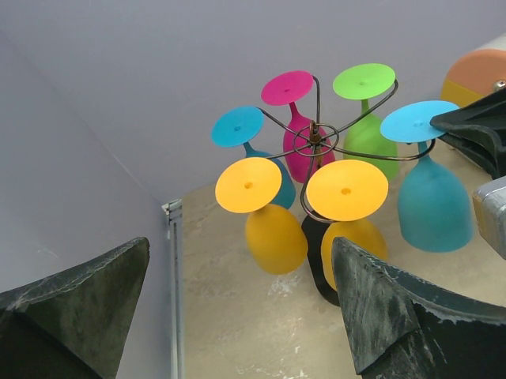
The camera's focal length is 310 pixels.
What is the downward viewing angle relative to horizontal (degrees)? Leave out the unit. 47
